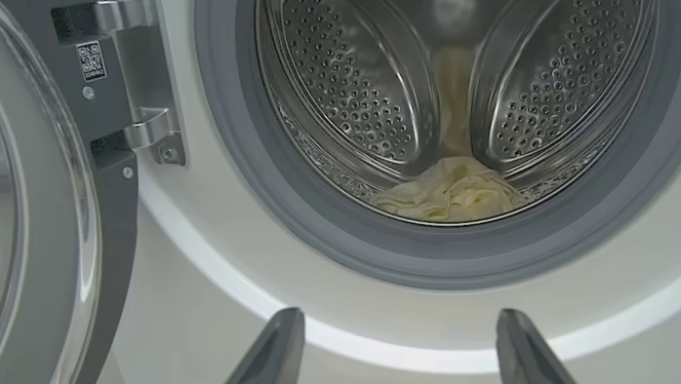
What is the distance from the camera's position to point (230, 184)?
389mm

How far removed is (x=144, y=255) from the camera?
1.361 feet

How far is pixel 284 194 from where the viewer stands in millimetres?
387

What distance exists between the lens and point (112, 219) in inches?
13.21

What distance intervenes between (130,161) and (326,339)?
0.674ft

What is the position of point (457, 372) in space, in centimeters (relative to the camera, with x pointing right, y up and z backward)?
(10.0, -15.4, -40.8)

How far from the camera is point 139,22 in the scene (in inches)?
13.34

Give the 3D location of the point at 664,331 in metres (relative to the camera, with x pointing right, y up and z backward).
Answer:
(0.249, -0.106, -0.351)

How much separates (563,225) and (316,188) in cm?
19.4

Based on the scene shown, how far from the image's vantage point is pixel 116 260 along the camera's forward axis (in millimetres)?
342

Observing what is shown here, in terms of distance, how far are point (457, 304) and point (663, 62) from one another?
0.748 ft

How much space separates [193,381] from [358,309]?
17.8cm

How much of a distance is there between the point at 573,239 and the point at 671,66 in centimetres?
13.1

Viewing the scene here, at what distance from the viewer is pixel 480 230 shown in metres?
0.403

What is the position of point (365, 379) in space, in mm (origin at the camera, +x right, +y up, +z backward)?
(23, -165, -430)

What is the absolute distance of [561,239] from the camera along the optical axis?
1.179 ft

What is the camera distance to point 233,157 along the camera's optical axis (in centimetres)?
37.6

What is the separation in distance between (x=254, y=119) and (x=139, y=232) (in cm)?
13.0
